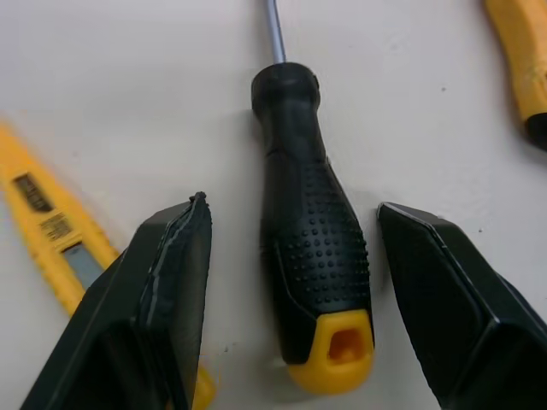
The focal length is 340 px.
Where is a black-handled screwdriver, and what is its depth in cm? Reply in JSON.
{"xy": [314, 256], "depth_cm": 7.9}
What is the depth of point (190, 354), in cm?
6.7
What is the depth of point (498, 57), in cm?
12.4
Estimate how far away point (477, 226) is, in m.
0.106
